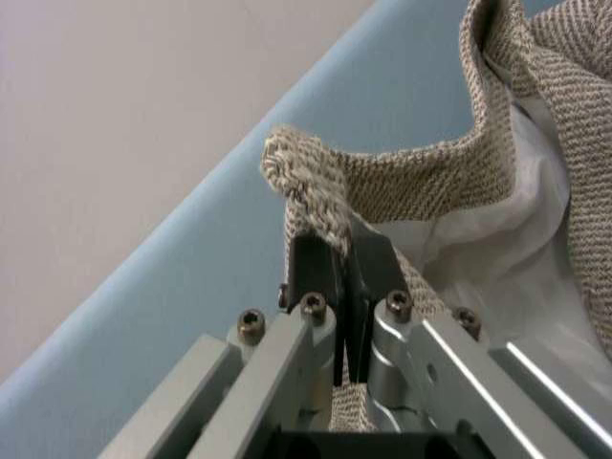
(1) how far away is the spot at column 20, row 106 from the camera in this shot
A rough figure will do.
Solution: ~58 cm
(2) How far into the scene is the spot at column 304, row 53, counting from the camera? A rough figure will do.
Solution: ~67 cm
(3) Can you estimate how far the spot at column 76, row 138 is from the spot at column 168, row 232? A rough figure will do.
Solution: ~26 cm
